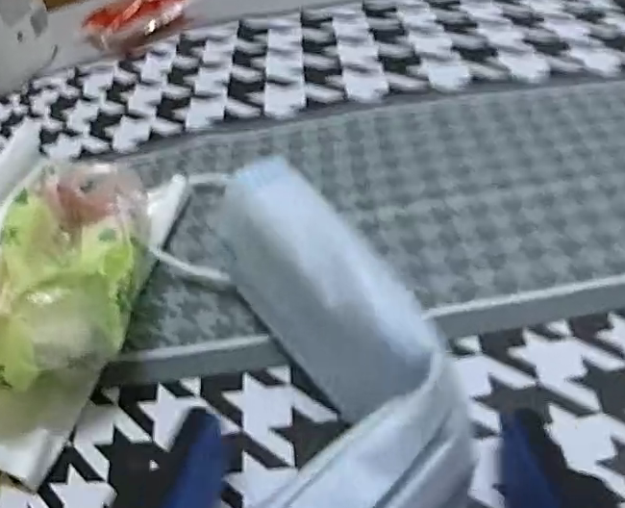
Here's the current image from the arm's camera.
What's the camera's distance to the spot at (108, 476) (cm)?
13.7
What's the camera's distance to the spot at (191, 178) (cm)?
22.1
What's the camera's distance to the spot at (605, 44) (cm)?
24.8
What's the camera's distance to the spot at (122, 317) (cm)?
14.6
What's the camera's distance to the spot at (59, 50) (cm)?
38.1
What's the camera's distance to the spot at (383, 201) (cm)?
19.2
